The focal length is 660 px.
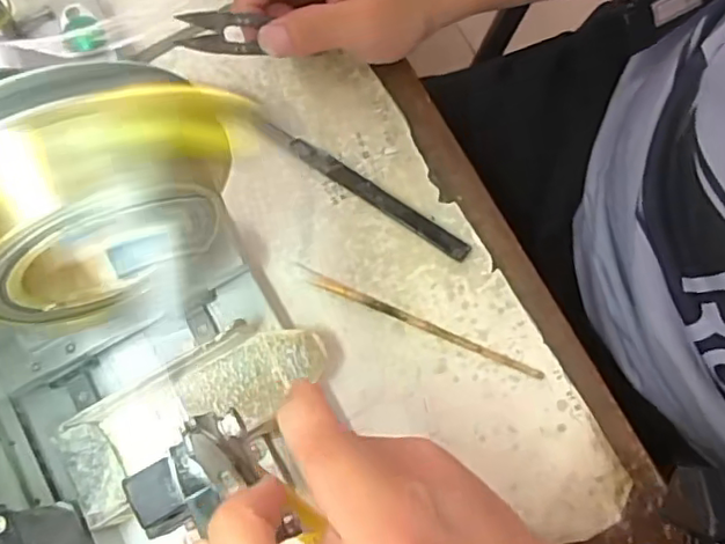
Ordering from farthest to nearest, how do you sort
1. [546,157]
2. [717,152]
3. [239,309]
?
[546,157], [239,309], [717,152]

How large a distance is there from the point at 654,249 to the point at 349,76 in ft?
0.70

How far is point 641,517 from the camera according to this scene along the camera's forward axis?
13.92 inches

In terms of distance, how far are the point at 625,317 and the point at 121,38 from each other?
1.149 feet

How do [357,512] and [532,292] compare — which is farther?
[532,292]

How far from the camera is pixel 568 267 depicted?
19.78 inches

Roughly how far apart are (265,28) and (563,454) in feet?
0.94

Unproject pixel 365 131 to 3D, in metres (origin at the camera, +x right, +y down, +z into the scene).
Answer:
(0.002, -0.088, 0.416)

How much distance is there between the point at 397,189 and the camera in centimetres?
40.8

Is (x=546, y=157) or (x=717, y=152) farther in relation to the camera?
(x=546, y=157)

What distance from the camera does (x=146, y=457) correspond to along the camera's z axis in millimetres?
342

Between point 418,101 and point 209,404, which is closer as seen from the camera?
point 209,404

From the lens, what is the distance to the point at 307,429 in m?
0.23

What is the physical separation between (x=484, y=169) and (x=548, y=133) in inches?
2.11

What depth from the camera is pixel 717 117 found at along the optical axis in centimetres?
31.6

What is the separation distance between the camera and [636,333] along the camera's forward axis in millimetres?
413

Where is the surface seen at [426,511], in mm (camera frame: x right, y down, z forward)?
(21, 80, 222)

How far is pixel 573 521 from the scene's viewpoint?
35.3 cm

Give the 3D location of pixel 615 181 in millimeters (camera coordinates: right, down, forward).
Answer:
(164, -59, 429)

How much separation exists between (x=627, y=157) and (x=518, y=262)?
0.337ft

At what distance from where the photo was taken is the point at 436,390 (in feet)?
1.23

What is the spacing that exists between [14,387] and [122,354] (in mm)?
55

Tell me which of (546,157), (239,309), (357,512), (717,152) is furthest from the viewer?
(546,157)
